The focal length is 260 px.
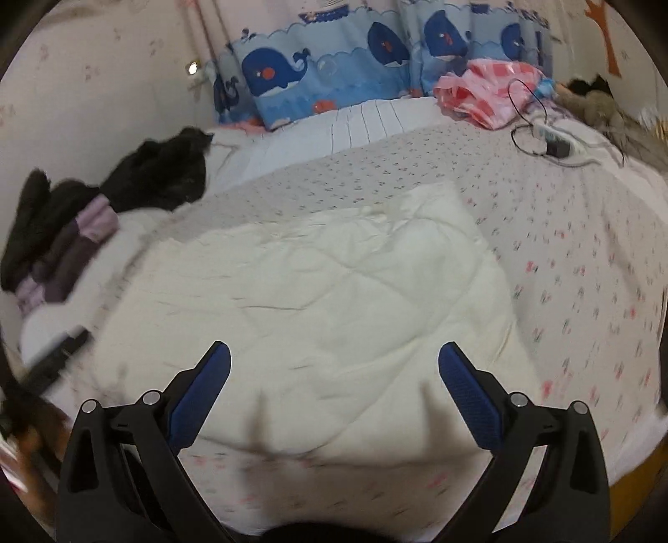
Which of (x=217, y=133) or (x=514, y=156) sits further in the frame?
(x=217, y=133)

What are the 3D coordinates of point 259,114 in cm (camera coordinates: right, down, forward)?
(-30.8, -68.5, 94.0)

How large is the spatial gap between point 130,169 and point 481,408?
108.3 centimetres

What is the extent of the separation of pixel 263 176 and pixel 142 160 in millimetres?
534

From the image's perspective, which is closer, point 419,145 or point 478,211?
point 478,211

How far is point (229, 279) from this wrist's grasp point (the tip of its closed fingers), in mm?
216

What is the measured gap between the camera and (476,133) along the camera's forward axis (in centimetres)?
57.1

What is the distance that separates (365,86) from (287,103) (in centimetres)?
33.7

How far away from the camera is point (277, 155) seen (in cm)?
80.6

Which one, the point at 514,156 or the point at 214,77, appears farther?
the point at 214,77

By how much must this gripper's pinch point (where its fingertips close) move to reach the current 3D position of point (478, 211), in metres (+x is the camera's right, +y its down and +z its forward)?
(0.241, -0.136, 0.234)

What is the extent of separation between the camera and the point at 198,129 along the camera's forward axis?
879mm

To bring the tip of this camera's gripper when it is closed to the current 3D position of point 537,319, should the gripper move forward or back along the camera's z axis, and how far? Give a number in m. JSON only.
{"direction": "forward", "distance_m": 0.074}

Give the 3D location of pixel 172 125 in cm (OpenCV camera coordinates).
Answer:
(-89.7, -83.4, 108.1)

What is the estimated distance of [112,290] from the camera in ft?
1.588

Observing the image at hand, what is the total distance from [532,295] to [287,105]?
109.9cm

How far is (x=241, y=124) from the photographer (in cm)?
100.6

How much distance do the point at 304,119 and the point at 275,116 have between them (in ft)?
0.436

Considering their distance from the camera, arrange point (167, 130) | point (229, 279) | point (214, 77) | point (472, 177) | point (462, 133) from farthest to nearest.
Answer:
point (167, 130) → point (214, 77) → point (462, 133) → point (472, 177) → point (229, 279)

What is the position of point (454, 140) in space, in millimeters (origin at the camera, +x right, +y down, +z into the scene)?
(334, -354, 571)

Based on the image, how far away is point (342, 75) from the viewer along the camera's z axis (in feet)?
2.744

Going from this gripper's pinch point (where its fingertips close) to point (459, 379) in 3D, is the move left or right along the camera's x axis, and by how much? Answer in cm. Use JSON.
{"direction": "right", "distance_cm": 5.2}

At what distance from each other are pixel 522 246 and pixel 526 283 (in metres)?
0.072

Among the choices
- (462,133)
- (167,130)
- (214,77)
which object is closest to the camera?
(462,133)

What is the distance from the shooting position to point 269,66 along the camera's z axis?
79.8 cm

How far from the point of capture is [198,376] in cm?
8.4

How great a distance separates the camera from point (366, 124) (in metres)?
0.746
